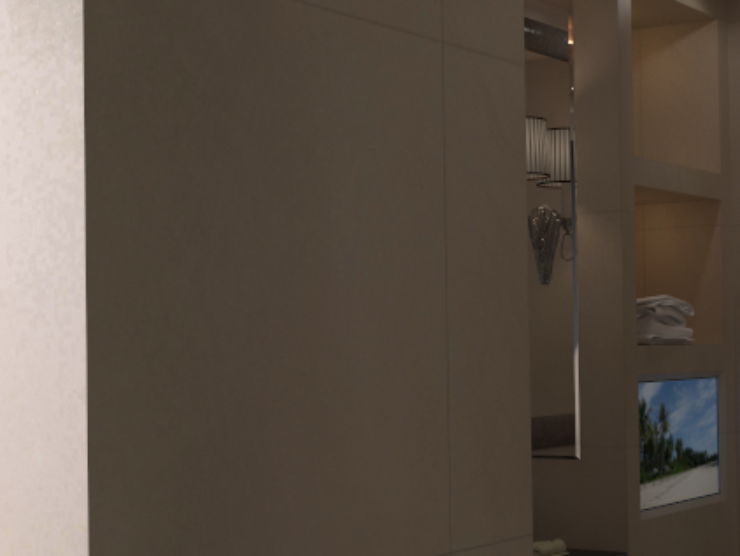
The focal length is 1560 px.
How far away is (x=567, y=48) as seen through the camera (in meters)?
4.29

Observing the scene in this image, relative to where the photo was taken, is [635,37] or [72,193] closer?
[72,193]

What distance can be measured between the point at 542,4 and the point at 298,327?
2.83m

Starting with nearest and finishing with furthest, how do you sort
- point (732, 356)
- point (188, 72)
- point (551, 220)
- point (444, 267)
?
point (188, 72), point (444, 267), point (551, 220), point (732, 356)

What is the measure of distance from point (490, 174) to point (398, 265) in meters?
0.24

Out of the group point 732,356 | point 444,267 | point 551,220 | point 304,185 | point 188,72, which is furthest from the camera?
point 732,356

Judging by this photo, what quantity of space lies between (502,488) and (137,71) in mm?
797

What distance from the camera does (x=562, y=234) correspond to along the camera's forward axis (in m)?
4.28

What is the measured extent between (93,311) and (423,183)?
57 cm

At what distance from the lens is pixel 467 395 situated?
6.42 feet

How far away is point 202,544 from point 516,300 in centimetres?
67

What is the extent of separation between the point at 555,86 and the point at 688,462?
1.17m

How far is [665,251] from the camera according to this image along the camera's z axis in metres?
4.84

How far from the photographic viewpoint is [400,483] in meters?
1.83

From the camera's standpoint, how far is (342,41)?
177cm

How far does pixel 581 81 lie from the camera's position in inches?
168

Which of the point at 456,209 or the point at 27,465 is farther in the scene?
the point at 456,209

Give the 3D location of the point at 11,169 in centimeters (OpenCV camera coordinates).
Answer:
(-34, -10, 150)

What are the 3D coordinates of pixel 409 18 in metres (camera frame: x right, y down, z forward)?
(0.05, -0.31, 1.88)

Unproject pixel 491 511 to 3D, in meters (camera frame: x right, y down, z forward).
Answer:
(0.16, 0.30, 1.99)

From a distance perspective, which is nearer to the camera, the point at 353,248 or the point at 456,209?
the point at 353,248

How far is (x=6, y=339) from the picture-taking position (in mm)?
1501

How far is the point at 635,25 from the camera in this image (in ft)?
16.0
